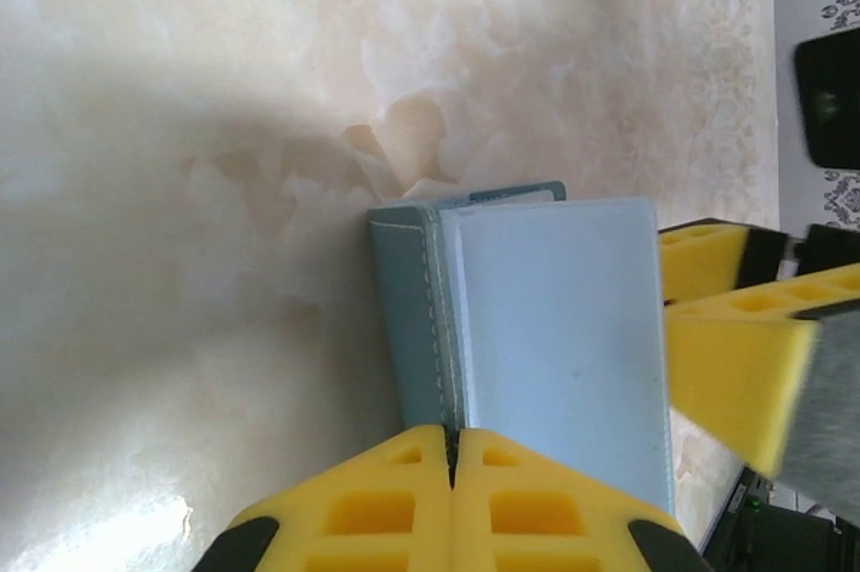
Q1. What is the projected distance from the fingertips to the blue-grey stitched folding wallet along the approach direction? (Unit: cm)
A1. 2.5 centimetres.

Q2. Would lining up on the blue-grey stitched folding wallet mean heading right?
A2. Yep.

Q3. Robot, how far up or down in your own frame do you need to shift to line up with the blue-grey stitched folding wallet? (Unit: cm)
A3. Up 1.6 centimetres.

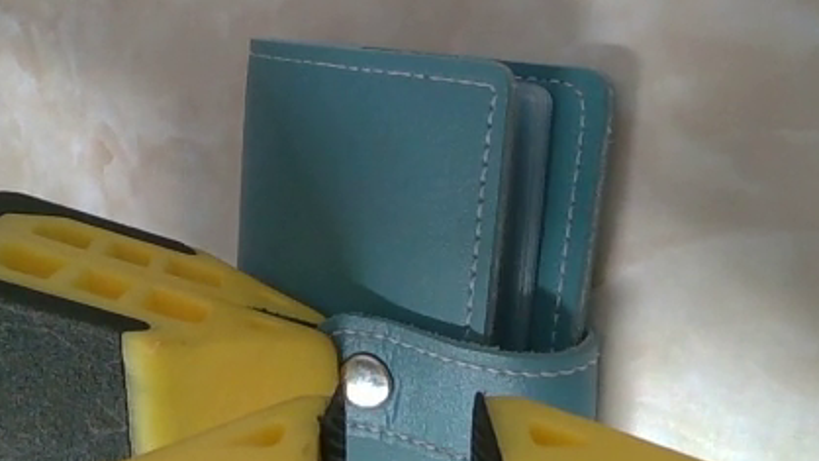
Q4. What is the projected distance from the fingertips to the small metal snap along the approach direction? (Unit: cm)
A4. 3.1 centimetres.

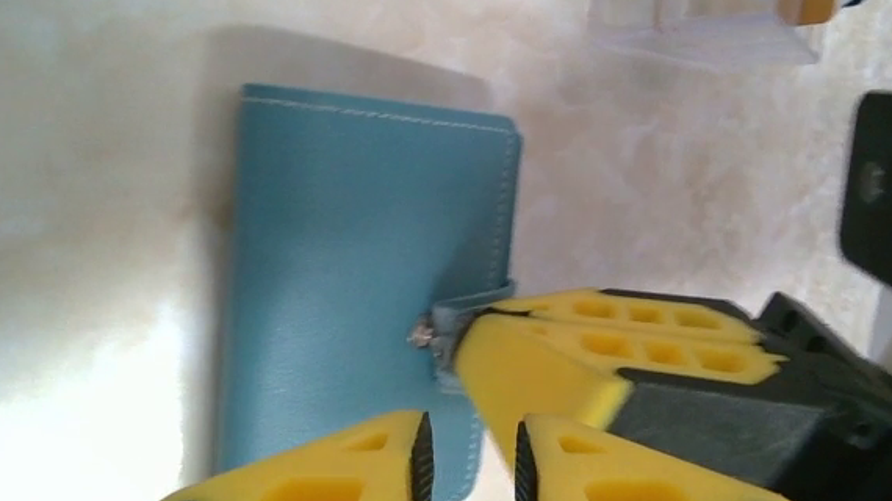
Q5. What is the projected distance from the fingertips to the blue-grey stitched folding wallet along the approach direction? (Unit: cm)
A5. 5.0 centimetres.

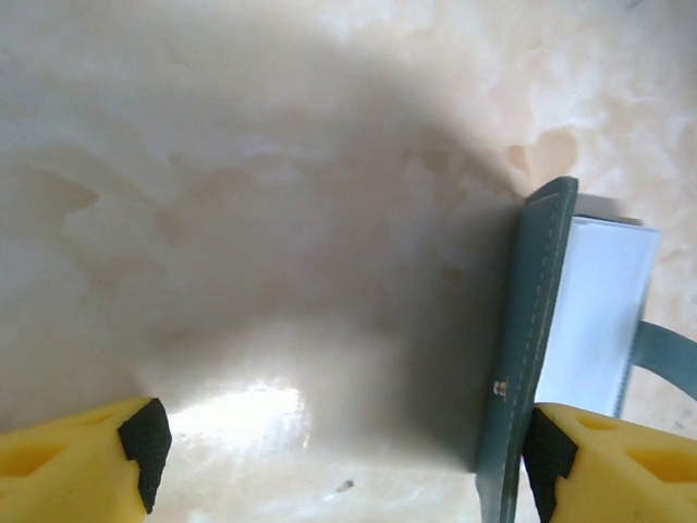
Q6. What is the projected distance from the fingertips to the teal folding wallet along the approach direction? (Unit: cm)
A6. 7.3 centimetres.

